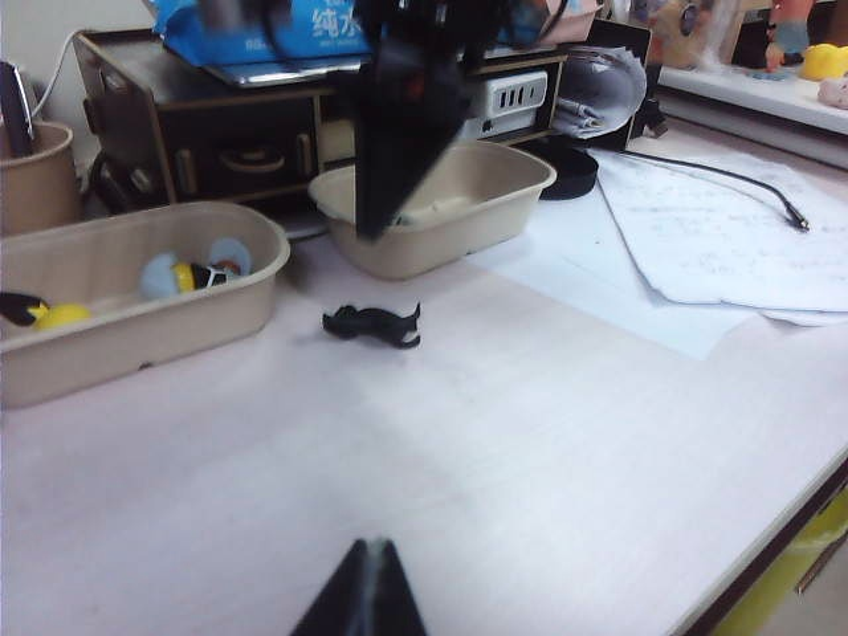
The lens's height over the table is 21.6 cm.
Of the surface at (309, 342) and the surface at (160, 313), the surface at (160, 313) is higher.
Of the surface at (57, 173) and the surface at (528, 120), the surface at (57, 173) is higher.
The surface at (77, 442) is 0.0 cm above the table.
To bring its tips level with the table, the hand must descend 13.0 cm.
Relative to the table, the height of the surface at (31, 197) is 6.8 cm.
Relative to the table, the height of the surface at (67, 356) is 2.9 cm.
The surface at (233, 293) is 4.1 cm above the table.
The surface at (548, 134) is 3.4 cm above the table.
